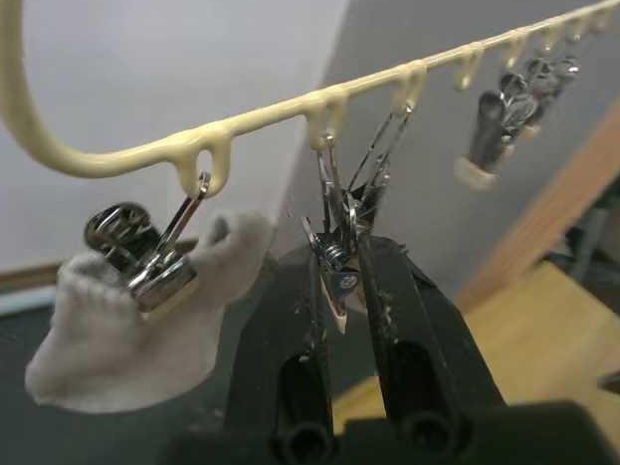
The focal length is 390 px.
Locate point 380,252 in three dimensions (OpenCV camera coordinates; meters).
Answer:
(0.016, 0.005, 0.088)

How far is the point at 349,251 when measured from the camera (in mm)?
110

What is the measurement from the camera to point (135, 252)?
4.19 inches

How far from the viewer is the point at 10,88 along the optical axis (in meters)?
0.085

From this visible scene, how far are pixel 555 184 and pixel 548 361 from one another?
0.614 ft

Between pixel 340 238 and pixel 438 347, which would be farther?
pixel 340 238

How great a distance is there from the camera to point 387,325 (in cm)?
6.8

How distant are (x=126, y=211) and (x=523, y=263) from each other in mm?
449

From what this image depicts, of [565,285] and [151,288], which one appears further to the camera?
[565,285]

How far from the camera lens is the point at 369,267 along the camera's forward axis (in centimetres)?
8.3

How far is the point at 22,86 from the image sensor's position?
87 mm

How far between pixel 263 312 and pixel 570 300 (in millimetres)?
547

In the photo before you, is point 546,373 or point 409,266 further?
point 546,373

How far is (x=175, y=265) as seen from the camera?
105 mm

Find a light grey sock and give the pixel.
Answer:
(121, 342)

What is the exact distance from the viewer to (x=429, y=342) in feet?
0.213

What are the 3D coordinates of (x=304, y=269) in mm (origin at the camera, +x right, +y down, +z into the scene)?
(-1, 8, 88)

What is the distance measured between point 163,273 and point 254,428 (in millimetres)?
56
